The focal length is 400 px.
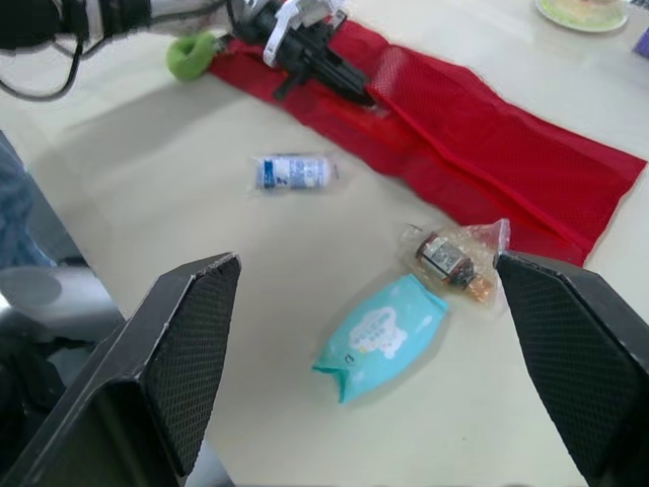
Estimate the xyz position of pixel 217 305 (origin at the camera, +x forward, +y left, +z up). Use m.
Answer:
(0.084, 0.023, -0.013)

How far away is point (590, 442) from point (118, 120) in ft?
1.497

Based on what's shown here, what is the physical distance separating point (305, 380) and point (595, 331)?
227 mm

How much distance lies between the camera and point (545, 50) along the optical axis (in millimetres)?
481

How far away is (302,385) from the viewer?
0.267 m

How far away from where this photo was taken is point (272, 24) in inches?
14.67

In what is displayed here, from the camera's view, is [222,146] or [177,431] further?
[222,146]

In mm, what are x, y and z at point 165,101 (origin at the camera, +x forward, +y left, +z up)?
(419, 172, 151)

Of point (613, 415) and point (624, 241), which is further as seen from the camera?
point (624, 241)

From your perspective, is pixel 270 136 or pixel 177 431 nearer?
pixel 177 431

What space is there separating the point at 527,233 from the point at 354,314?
166 millimetres

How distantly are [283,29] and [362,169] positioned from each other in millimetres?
148

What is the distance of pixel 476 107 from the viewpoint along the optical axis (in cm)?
40.4

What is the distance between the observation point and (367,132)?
0.392 m

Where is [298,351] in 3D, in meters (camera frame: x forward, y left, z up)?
(0.279, 0.020, -0.077)

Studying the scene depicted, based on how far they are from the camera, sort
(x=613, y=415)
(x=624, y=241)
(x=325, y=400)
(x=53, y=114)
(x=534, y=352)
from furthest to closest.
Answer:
(x=53, y=114) → (x=624, y=241) → (x=325, y=400) → (x=534, y=352) → (x=613, y=415)

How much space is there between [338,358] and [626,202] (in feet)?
0.998

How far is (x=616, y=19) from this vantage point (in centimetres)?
49.7

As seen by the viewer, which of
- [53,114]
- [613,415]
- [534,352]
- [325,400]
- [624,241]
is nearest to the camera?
[613,415]

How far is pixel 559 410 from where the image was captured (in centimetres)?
7.6

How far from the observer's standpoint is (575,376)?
7.0cm

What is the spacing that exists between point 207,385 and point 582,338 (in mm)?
69

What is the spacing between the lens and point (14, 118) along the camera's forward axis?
40.6 cm
